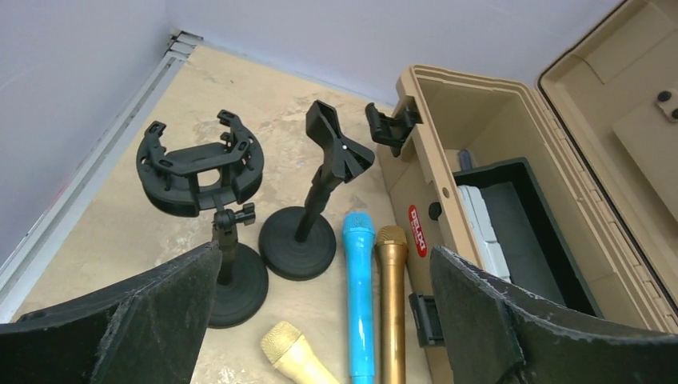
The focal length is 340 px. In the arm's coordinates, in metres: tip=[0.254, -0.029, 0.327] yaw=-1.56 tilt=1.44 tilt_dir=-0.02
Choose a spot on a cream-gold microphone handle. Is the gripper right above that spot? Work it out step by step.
Cream-gold microphone handle: pixel (297, 364)
Spot straight below the gripper: (263, 361)
Error right in the image ~ 0.035 m
Error up in the image ~ -0.006 m
Image right, in the arm's axes = (cos(yaw), sin(yaw)) = (cos(-1.56), sin(-1.56)) = (0.011, -1.000)
Image up, in the arm's axes = (-sin(yaw), cos(yaw)) = (1.000, 0.011)
Move = error right * image right + error up * image up = 0.035 * (0.011, -1.000) + (-0.006) * (1.000, 0.011) = (-0.006, -0.035) m
Target = tip + move = (0.254, -0.029) + (-0.006, -0.035) = (0.248, -0.064) m
Distance to move = sqrt((-0.006)**2 + (-0.035)**2) = 0.036 m
Lined up (within 0.02 m)? 0.036 >= 0.02, so no
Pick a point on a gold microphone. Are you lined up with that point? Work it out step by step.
Gold microphone: pixel (285, 347)
Spot straight below the gripper: (263, 361)
Error right in the image ~ 0.019 m
Error up in the image ~ 0.009 m
Image right, in the arm's axes = (cos(yaw), sin(yaw)) = (cos(-1.56), sin(-1.56)) = (0.011, -1.000)
Image up, in the arm's axes = (-sin(yaw), cos(yaw)) = (1.000, 0.011)
Move = error right * image right + error up * image up = 0.019 * (0.011, -1.000) + 0.009 * (1.000, 0.011) = (0.009, -0.019) m
Target = tip + move = (0.254, -0.029) + (0.009, -0.019) = (0.263, -0.048) m
Distance to move = sqrt(0.009**2 + (-0.019)**2) = 0.021 m
Lined up (within 0.02 m)? 0.021 >= 0.02, so no
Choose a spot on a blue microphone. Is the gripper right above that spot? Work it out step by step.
Blue microphone: pixel (359, 228)
Spot straight below the gripper: (263, 361)
Error right in the image ~ 0.107 m
Error up in the image ~ 0.169 m
Image right, in the arm's axes = (cos(yaw), sin(yaw)) = (cos(-1.56), sin(-1.56)) = (0.011, -1.000)
Image up, in the arm's axes = (-sin(yaw), cos(yaw)) = (1.000, 0.011)
Move = error right * image right + error up * image up = 0.107 * (0.011, -1.000) + 0.169 * (1.000, 0.011) = (0.170, -0.105) m
Target = tip + move = (0.254, -0.029) + (0.170, -0.105) = (0.424, -0.134) m
Distance to move = sqrt(0.170**2 + (-0.105)**2) = 0.200 m
Lined up (within 0.02 m)? 0.200 >= 0.02, so no
